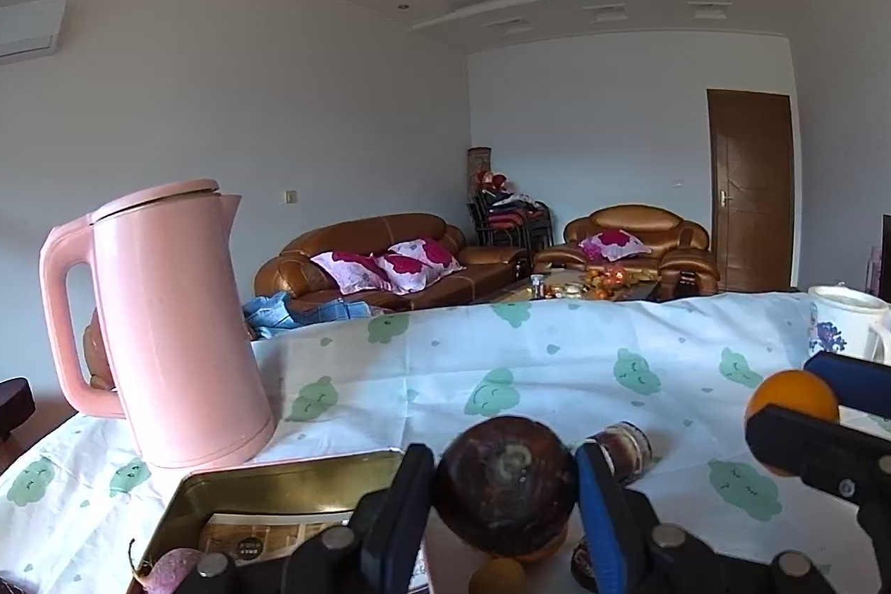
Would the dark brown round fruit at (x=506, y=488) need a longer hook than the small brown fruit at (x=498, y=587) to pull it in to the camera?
no
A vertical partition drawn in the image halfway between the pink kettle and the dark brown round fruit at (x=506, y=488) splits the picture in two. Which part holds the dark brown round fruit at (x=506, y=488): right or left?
right
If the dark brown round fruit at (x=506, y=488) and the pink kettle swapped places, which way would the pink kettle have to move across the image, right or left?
right
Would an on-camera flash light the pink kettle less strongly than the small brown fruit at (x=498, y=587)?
yes
